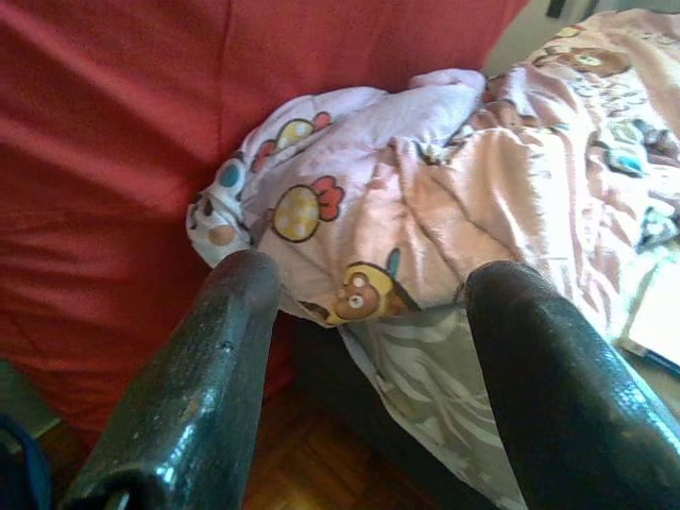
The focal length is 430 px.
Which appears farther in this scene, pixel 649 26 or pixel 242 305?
pixel 649 26

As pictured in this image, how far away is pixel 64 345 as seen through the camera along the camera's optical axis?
1.546 feet

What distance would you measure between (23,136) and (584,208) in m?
0.523

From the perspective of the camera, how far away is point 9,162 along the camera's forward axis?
0.328m

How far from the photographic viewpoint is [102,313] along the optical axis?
47.6 cm

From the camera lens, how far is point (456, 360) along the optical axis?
1.440ft

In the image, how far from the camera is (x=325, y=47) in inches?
19.87

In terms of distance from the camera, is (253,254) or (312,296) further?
(312,296)

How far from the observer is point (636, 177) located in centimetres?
48.9

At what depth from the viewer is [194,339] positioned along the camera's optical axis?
64 millimetres

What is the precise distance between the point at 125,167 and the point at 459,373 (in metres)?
0.385

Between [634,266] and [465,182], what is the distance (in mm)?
209

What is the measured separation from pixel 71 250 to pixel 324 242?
9.78 inches

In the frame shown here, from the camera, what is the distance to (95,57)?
0.314 meters

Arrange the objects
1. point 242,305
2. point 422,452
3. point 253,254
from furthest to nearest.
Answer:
1. point 422,452
2. point 253,254
3. point 242,305

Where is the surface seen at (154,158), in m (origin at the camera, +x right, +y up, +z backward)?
(-0.185, 0.101, -0.419)

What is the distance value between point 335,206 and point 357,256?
65mm

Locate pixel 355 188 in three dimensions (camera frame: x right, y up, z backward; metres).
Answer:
(0.014, 0.079, -0.468)

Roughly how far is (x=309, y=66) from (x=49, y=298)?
383mm

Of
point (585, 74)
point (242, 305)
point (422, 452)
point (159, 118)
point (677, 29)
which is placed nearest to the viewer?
point (242, 305)

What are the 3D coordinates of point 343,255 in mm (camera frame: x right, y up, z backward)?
(1, 5, -445)

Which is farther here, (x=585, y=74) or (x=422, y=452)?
(x=585, y=74)

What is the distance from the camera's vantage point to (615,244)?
0.429m
